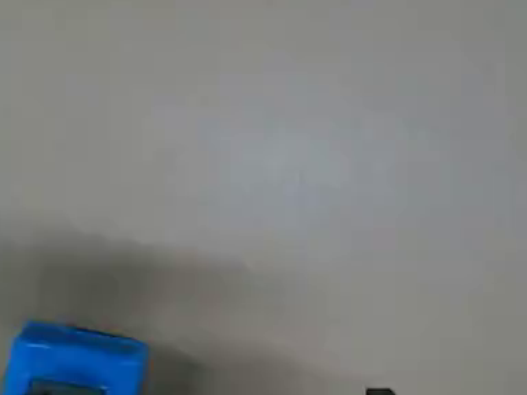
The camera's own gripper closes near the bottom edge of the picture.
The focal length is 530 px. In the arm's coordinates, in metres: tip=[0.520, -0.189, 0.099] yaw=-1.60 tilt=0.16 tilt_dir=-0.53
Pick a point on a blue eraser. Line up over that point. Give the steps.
Blue eraser: at (91, 370)
Spot straight below the gripper: (210, 330)
Gap right in the image ≈ -0.049 m
Gap up in the image ≈ -0.009 m
Image right, in the arm's axes = (cos(yaw), sin(yaw)) = (cos(-1.60), sin(-1.60)) = (-0.029, -1.000)
Image up, in the arm's axes = (-sin(yaw), cos(yaw)) = (1.000, -0.029)
Move = gap right · image right + gap up · image up = -0.049 · (-0.029, -1.000) + (-0.009) · (1.000, -0.029) = (-0.008, 0.049) m
Goal = tip + move = (0.520, -0.189) + (-0.008, 0.049) = (0.512, -0.140) m
Length of the move = √((-0.008)² + 0.049²) = 0.050 m
Lined up before moving (within 0.02 m)? 0.050 ≥ 0.02, so no
